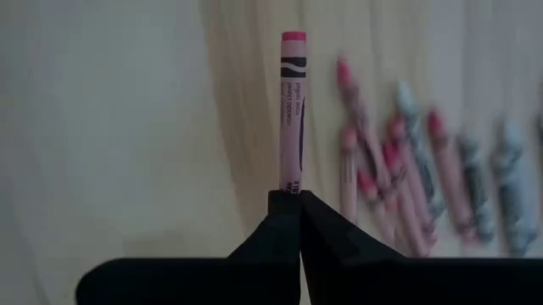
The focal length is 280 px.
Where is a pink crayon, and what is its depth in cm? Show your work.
Pixel: (293, 41)
Edges: (291, 192), (293, 31)
Apparent size = √((293 - 291)² + (192 - 31)²) = 161 px
True size ≈ 5.5 cm
Depth = focal length × true size / apparent size = 280 × 5.5 / 161 = 9.6 cm
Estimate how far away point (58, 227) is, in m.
0.15
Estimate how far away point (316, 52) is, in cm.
15.0
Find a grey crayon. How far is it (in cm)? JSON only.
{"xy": [470, 151], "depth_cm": 17.1}
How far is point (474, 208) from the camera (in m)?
0.18
